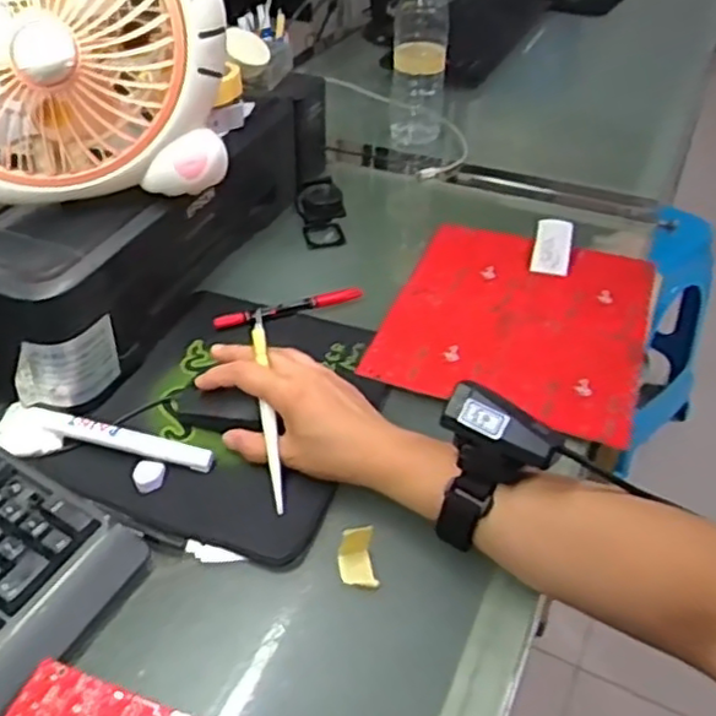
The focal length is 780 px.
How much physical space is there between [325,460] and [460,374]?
0.541ft

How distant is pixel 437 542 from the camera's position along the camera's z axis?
1.671 ft

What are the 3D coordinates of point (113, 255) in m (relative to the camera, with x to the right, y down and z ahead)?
(-0.182, -0.076, 0.558)

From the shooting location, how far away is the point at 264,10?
0.983 metres

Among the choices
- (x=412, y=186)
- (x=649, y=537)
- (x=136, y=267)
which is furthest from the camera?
(x=412, y=186)

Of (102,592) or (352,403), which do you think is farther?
(352,403)

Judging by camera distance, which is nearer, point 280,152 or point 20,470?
point 20,470

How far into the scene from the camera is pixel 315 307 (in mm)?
705

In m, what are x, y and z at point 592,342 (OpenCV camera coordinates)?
(0.195, -0.014, 0.674)

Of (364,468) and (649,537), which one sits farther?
(364,468)

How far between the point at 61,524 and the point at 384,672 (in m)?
0.211

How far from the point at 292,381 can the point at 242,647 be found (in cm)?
17.2

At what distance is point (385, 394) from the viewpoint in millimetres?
625

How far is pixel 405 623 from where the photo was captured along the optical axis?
1.558ft

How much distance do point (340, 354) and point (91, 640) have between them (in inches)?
11.98

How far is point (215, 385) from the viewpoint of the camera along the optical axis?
0.549m

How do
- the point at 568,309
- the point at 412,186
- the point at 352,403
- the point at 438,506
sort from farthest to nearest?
the point at 412,186
the point at 568,309
the point at 352,403
the point at 438,506

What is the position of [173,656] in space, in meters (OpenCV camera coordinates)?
(-0.106, 0.169, 0.444)

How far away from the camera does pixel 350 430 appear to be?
1.733 ft

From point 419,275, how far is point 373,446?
0.264m

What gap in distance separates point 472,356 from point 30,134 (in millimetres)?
417

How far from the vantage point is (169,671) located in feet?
1.433

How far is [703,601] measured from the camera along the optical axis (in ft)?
1.401
